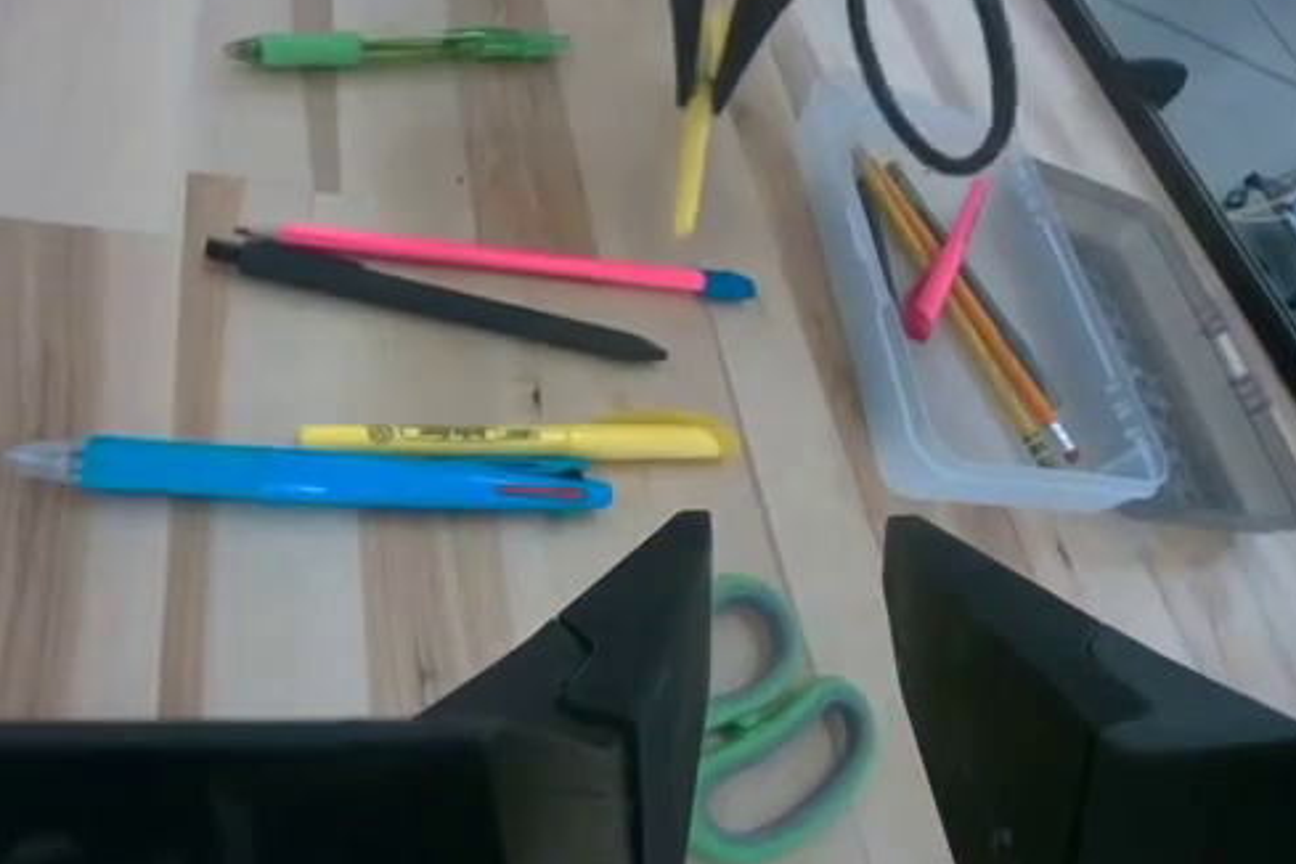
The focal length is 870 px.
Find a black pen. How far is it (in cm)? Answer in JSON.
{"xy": [269, 261], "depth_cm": 25.0}
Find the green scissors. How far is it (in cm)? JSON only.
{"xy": [761, 714], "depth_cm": 25.2}
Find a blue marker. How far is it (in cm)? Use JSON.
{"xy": [131, 467], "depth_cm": 20.0}
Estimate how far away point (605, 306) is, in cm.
31.3
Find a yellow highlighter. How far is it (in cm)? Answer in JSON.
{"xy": [640, 435], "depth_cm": 27.7}
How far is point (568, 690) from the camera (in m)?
0.06
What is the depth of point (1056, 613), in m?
0.08
